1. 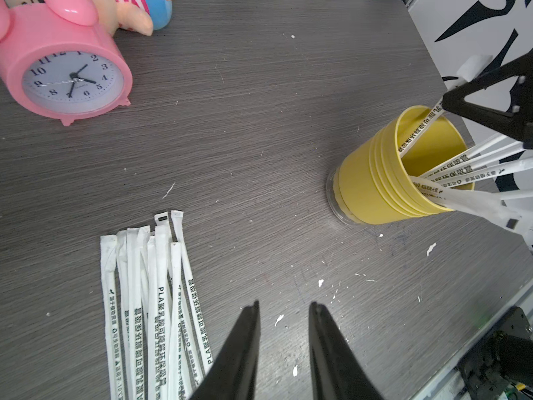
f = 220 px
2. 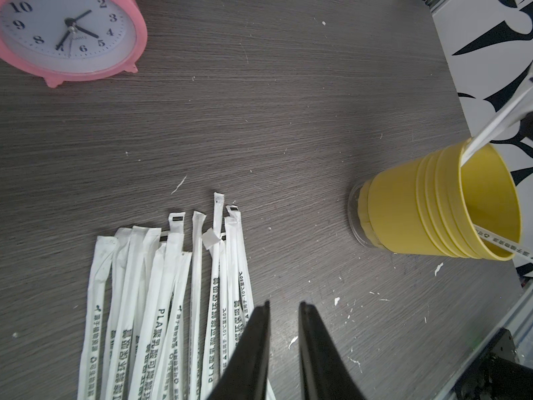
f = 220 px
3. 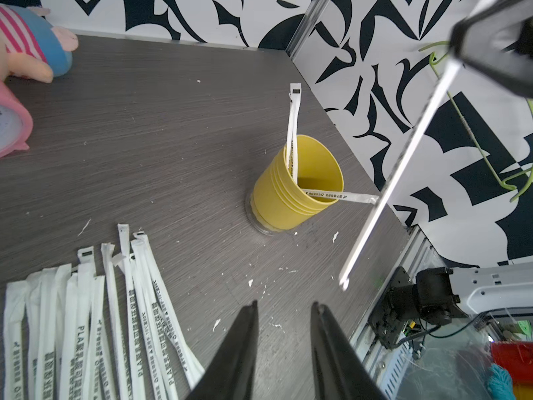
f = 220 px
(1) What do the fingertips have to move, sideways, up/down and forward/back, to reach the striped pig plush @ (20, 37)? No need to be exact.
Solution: 13 inches to the left; 5 inches up; 11 inches forward
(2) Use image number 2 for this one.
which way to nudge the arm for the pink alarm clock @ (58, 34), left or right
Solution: Left
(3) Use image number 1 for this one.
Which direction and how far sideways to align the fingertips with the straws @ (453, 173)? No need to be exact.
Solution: 8 inches to the right
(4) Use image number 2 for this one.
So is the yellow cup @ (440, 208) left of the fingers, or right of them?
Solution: Right
